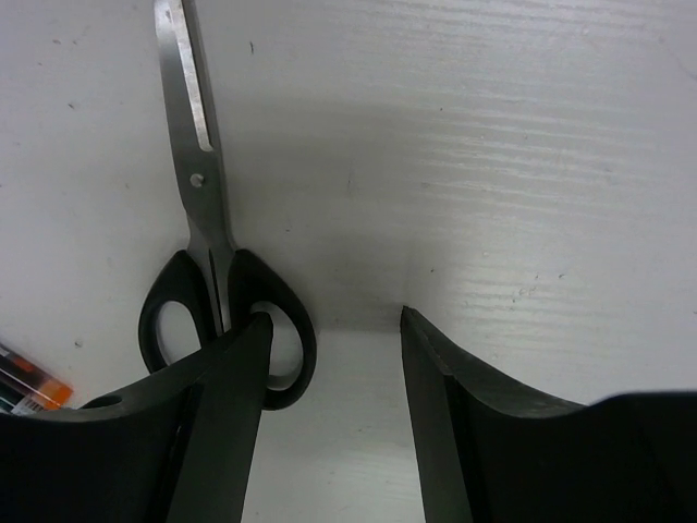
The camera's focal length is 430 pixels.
Input: If you measured from the camera, would the scissors at (231, 312) or the surface at (530, 47) be closer?
[A] the scissors at (231, 312)
[B] the surface at (530, 47)
Output: B
Input: Find the distance between the surface at (309, 351) and the camera.
[A] 0.156 m
[B] 1.126 m
[C] 0.582 m
[D] 0.301 m
Output: A
Input: Depth reading at the surface at (169, 413)?
[A] 0.032 m
[B] 0.069 m
[C] 0.149 m
[D] 0.321 m
Output: B
Input: Camera-to-surface at (564, 244) range?
[A] 0.139 m
[B] 0.281 m
[C] 0.034 m
[D] 0.069 m
Output: A
Input: What's the z-distance of the surface at (268, 183) from the camera?
[A] 0.072 m
[B] 0.037 m
[C] 0.138 m
[D] 0.267 m
Output: C
